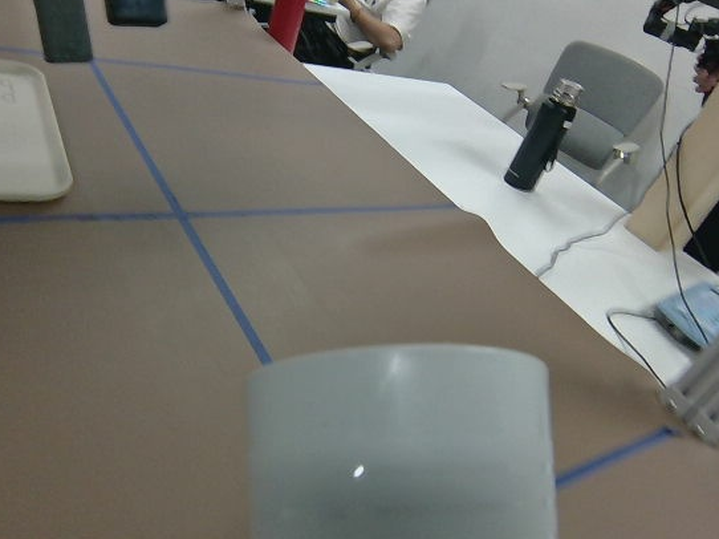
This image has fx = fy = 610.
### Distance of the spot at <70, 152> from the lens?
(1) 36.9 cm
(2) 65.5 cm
2

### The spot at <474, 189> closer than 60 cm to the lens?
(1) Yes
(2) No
2

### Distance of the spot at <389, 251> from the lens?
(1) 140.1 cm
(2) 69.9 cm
2

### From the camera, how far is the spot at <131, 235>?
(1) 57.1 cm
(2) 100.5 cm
1

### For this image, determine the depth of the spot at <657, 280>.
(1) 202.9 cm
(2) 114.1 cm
2

